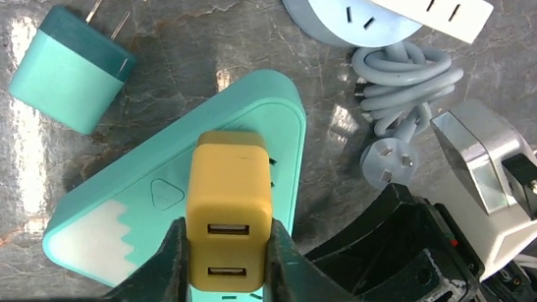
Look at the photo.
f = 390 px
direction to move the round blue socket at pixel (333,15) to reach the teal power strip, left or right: left
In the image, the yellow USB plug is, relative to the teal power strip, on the right.
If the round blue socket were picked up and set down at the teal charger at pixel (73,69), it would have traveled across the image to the left.
